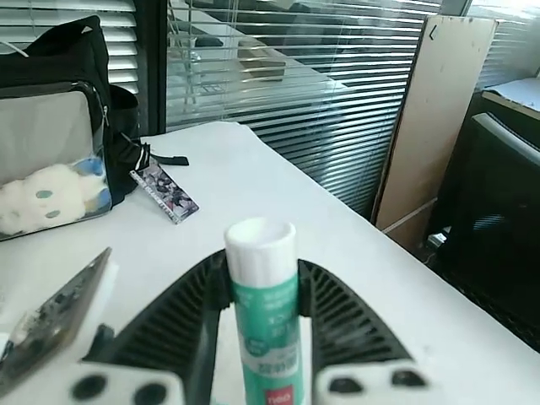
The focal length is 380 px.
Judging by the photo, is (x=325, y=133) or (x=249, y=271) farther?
(x=325, y=133)

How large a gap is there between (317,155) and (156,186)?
2.185 ft

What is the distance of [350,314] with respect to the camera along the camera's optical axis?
99 millimetres

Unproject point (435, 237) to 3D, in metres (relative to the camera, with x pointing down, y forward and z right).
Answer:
(0.072, 0.797, 0.329)

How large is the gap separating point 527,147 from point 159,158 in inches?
21.41

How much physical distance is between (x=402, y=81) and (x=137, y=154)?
3.105 ft

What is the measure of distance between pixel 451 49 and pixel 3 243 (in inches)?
45.30

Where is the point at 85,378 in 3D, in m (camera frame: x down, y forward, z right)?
(0.034, 0.073, -0.037)

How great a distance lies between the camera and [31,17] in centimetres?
54.0

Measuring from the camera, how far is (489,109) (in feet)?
4.632

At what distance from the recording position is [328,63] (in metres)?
0.971

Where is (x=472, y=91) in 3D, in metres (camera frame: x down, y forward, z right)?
(-0.381, 1.305, 0.661)

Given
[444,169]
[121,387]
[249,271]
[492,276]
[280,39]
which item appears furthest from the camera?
[444,169]

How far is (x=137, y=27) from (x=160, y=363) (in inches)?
26.49

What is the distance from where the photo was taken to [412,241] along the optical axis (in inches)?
61.92

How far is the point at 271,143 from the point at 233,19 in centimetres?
32.2

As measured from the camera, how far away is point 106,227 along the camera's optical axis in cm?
50.4

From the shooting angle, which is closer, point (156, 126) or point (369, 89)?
point (156, 126)

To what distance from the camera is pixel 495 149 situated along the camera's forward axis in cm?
51.1

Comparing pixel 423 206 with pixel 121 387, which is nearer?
pixel 121 387

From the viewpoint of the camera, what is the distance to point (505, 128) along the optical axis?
505mm

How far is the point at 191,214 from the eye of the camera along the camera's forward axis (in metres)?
0.553

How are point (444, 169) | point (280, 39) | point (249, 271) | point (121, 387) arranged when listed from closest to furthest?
point (121, 387) < point (249, 271) < point (280, 39) < point (444, 169)
